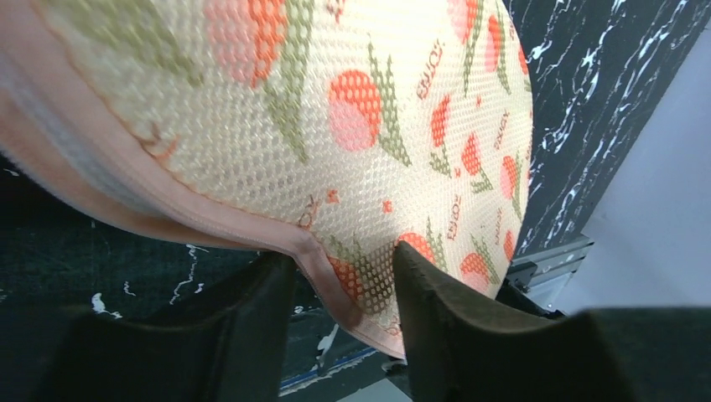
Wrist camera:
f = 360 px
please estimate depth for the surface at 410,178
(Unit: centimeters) Approx. 14.3 cm.
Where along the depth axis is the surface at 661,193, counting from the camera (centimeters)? Approx. 50.8 cm.
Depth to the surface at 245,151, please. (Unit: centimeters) Approx. 9.6 cm.
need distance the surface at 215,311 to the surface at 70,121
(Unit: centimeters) Approx. 4.8 cm.
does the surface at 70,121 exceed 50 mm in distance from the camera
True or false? True.
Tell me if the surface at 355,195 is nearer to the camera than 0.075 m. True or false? False.
